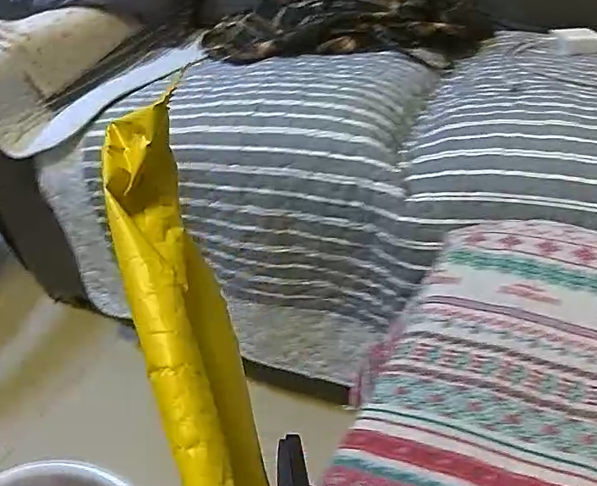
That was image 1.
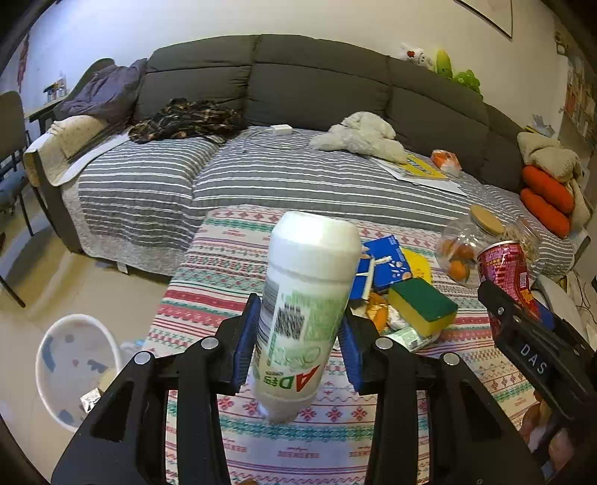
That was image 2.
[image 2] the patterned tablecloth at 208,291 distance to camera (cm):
28.8
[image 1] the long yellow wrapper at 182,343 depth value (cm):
7.8
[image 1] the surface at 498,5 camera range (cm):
74.7
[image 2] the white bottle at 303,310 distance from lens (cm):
8.8
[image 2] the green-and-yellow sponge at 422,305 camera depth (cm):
24.0
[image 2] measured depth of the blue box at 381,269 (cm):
32.5
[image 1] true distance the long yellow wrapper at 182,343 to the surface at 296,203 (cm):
42.1
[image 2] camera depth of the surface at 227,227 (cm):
38.6
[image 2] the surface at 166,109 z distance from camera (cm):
64.4
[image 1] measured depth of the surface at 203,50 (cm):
79.4
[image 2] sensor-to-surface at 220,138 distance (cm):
66.4
